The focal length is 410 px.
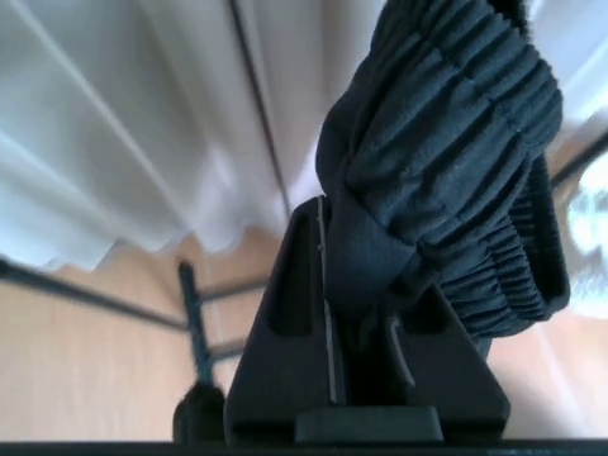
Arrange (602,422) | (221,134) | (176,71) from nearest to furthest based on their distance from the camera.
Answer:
(176,71)
(221,134)
(602,422)

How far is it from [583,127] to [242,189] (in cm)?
101.7

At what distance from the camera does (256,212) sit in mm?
1169

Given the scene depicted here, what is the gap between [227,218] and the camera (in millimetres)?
1170

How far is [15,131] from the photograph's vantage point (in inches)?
24.31

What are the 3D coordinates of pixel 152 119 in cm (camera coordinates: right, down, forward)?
(-25.1, -17.9, 69.0)

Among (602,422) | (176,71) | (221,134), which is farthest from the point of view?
(602,422)

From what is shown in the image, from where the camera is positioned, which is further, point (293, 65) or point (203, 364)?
point (203, 364)

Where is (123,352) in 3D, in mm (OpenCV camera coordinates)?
(-530, 368, 1218)

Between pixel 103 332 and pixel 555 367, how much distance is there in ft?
4.289

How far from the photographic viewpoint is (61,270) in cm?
131.9

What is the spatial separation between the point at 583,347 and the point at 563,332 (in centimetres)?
6.3

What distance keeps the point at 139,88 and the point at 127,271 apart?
82.6cm

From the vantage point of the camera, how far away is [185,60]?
59.3 centimetres

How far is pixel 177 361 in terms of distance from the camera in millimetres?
1193

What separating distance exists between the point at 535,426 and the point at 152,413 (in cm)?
102.8

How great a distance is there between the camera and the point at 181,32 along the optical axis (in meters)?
0.547

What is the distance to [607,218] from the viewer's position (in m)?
1.196

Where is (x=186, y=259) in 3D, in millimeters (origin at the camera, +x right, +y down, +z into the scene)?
(-365, 98, 1300)

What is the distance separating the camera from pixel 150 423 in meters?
1.128

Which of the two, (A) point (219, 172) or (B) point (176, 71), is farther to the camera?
(A) point (219, 172)

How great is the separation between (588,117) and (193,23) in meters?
1.079

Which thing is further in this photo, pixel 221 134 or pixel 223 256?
pixel 223 256
